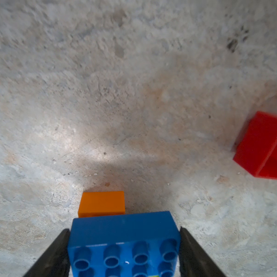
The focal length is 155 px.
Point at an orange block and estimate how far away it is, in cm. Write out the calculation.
Location: (101, 203)
Edge pixels: (79, 205), (124, 202)
Size in pixels = sqrt((124 - 79)^2 + (205 - 202)^2) = 45 px
Actual size ≈ 3.1 cm
Depth = focal length * actual size / size in pixels = 155 * 3.1 / 45 = 10.7 cm
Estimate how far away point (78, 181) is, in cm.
11.7
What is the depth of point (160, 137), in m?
0.10
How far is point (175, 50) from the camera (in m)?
0.08
